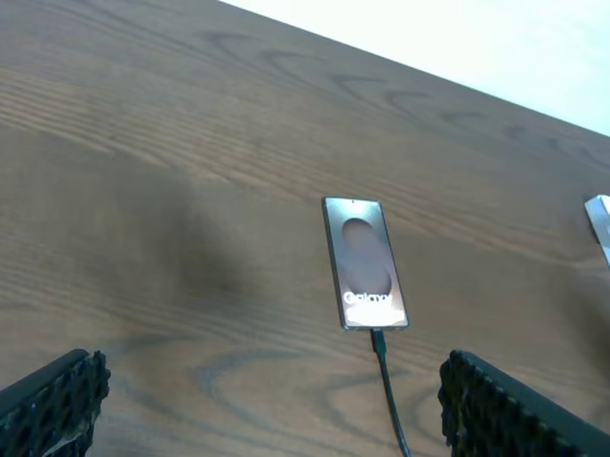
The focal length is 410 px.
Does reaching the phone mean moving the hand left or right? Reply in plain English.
With the gripper as reference, the phone sits to the right.
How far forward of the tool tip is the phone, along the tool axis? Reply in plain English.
Counting only the direction the gripper points, the phone is ahead of the jaw tips by 33.9 cm.
